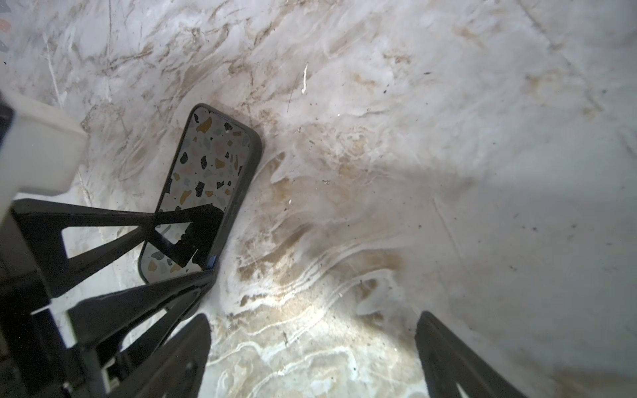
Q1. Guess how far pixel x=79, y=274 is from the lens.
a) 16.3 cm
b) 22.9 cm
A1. a

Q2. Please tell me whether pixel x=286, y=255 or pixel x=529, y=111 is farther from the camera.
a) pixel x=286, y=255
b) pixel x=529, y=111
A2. a

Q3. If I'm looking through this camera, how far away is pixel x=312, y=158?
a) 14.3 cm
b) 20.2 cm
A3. a

